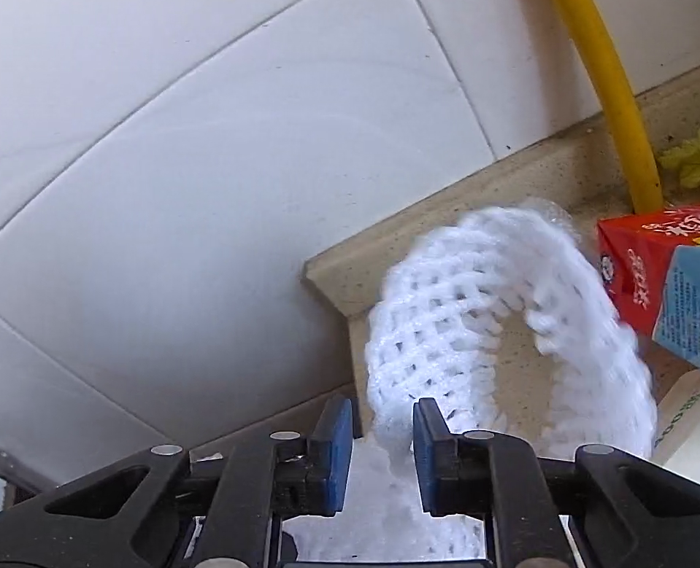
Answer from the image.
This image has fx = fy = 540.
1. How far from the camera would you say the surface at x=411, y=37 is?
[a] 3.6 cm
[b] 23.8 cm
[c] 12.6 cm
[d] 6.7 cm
[b]
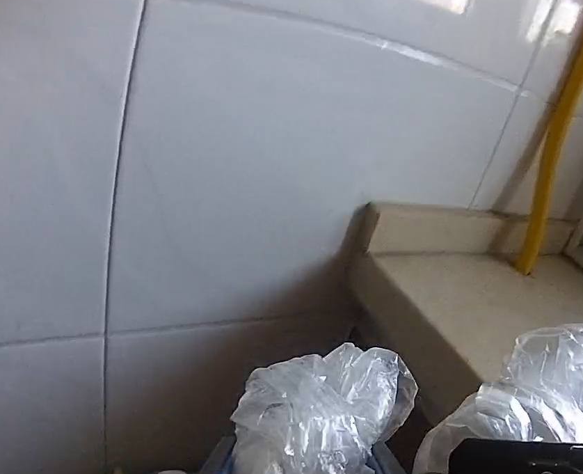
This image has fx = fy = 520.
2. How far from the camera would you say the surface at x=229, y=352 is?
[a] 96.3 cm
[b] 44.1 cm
[b]
